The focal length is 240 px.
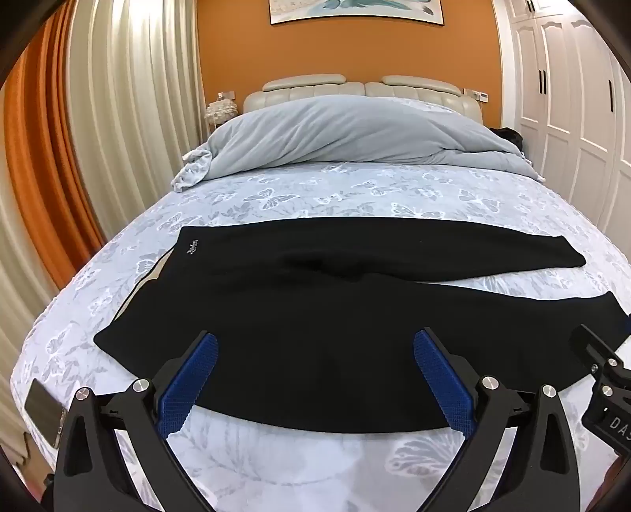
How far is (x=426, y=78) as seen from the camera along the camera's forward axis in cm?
131.6

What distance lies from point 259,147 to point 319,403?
0.847m

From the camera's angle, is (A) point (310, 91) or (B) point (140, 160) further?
(A) point (310, 91)

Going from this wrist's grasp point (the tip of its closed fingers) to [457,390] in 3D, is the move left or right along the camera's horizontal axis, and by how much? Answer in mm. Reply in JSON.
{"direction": "right", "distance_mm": 49}

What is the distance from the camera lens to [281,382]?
0.217 metres

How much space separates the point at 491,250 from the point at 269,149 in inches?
30.29

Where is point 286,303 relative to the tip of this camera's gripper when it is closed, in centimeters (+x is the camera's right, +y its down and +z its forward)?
(-3.7, 1.1, 16.2)

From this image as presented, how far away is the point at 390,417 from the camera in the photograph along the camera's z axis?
17.9cm

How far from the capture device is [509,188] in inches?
25.86

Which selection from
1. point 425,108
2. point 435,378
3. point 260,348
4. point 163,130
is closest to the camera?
point 435,378

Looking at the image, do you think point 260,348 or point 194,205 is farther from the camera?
point 194,205

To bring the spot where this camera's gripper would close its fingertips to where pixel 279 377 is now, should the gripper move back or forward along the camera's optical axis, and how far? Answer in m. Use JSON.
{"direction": "forward", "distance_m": 0.090}

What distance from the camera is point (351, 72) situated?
143.0 cm

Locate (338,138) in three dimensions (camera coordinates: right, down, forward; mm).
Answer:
(76, -452, 789)

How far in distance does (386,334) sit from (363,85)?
1.829 metres

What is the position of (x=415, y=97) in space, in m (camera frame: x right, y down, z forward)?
(0.689, -1.165, 1.310)

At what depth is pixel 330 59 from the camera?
1.392m

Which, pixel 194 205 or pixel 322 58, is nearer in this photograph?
pixel 194 205

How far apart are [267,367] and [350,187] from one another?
1.793 ft

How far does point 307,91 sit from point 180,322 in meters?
1.750

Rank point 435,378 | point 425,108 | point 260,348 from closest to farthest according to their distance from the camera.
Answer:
point 435,378 → point 260,348 → point 425,108

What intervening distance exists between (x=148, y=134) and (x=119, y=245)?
124.2 centimetres

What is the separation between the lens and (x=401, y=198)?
0.570 m

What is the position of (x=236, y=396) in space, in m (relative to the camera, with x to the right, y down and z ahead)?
(-0.079, 0.129, 0.206)

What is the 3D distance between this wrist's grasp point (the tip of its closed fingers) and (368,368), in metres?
0.124

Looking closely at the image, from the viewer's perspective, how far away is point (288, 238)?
40.9 centimetres

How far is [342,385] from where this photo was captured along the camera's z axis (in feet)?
0.690
